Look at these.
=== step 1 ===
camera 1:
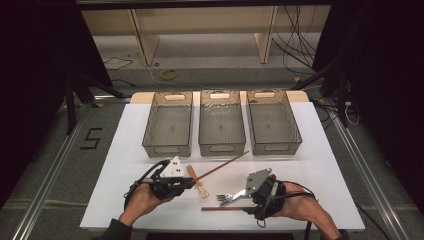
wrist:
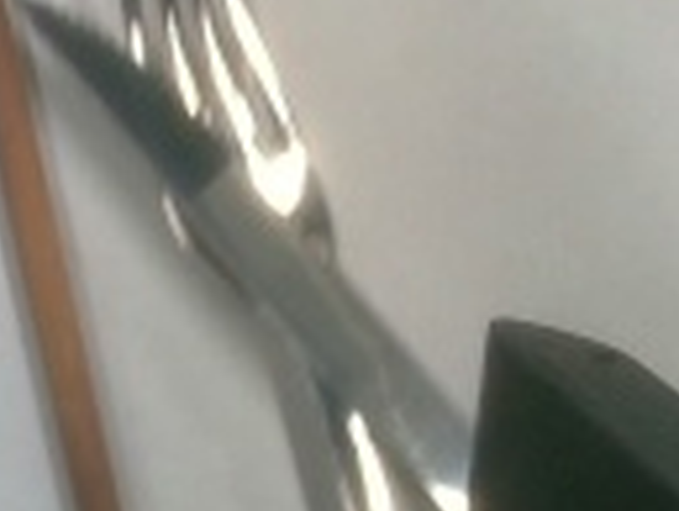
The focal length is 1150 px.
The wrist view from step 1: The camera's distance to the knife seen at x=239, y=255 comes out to 16.8cm.
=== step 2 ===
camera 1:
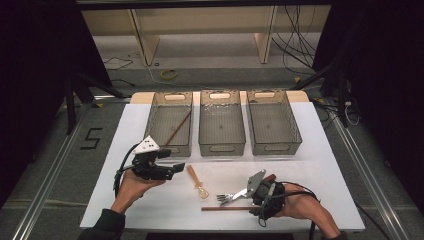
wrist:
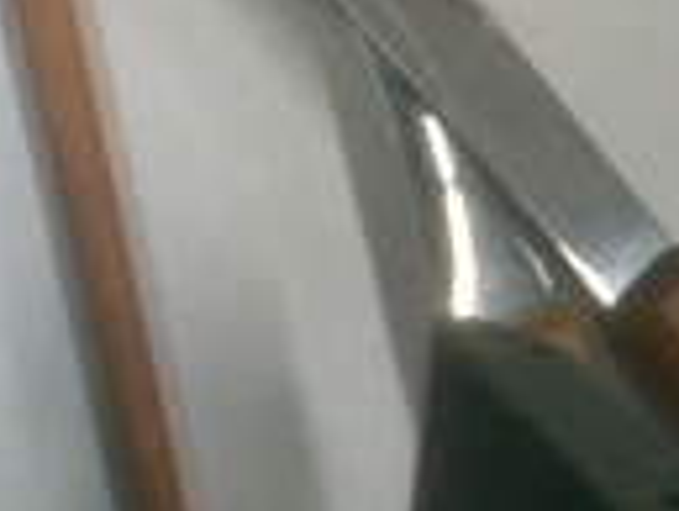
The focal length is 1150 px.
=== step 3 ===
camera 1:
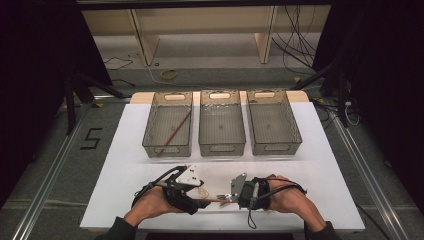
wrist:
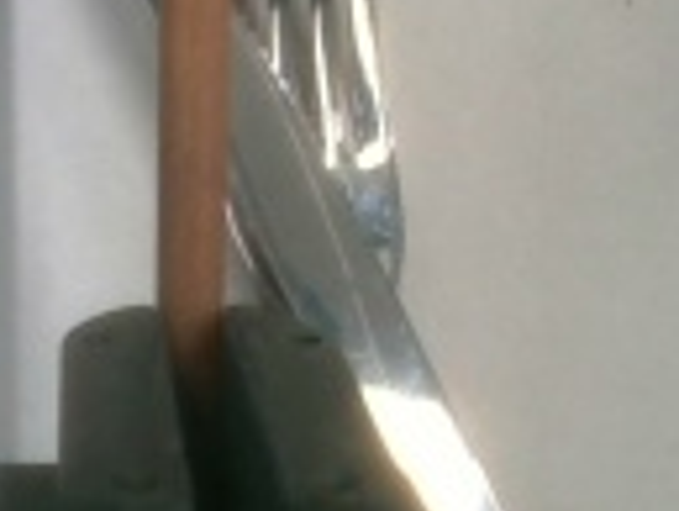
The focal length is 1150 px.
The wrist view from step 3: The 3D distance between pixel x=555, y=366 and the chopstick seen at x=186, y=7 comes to 9.9cm.
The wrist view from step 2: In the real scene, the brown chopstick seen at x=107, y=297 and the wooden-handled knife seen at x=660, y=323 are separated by 5.9cm, point to point.
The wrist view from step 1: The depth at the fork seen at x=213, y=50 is 18.4cm.
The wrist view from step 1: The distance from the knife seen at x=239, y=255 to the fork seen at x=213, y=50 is 3.7cm.
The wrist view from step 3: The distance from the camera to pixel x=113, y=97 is 14.6cm.
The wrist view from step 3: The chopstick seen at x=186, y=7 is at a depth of 8.4cm.
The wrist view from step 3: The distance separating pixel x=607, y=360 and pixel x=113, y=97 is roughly 7.8cm.
